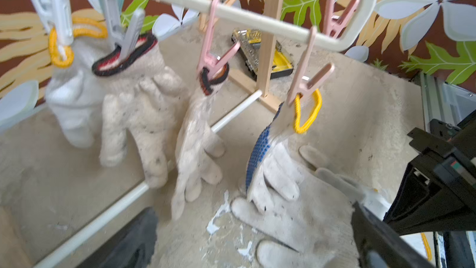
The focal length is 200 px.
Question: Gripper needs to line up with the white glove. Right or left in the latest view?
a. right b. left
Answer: b

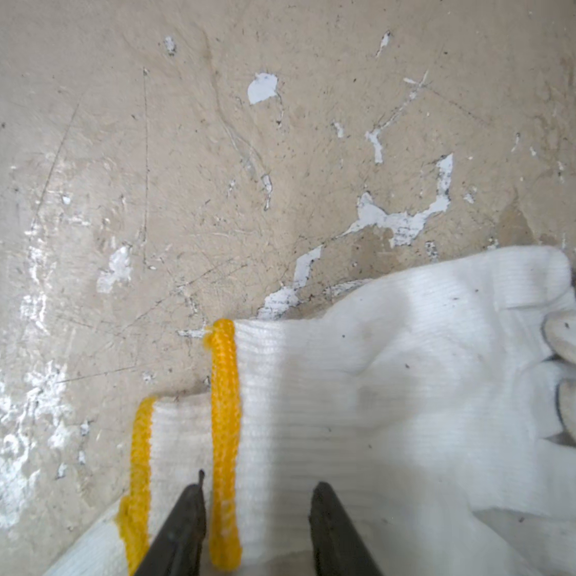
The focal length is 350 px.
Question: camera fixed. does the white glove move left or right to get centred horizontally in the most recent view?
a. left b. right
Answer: a

